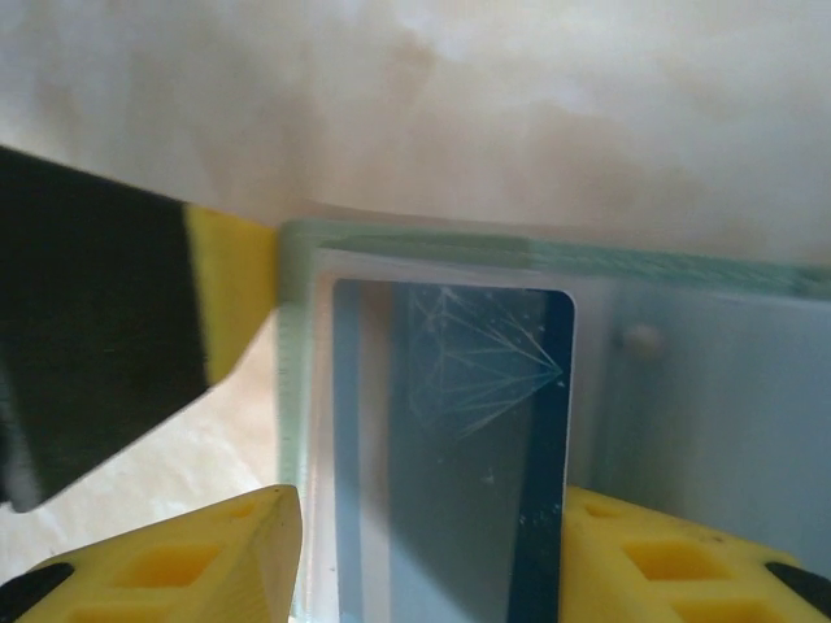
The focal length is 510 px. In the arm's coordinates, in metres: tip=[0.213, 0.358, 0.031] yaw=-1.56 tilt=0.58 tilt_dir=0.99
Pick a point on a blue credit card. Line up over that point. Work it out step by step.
Blue credit card: at (449, 428)
Going straight down, the gripper lands at: (447, 482)
Error right in the image ~ 0.000 m
Error up in the image ~ 0.011 m
Image right, in the arm's axes = (cos(yaw), sin(yaw)) = (cos(-1.56), sin(-1.56)) = (0.011, -1.000)
Image up, in the arm's axes = (-sin(yaw), cos(yaw)) = (1.000, 0.011)
Move = error right * image right + error up * image up = 0.000 * (0.011, -1.000) + 0.011 * (1.000, 0.011) = (0.011, 0.000) m
Target = tip + move = (0.213, 0.358) + (0.011, 0.000) = (0.224, 0.358) m
Distance to move = sqrt(0.011**2 + 0.000**2) = 0.011 m
Lined up already (within 0.02 m)? 0.011 < 0.02, so yes
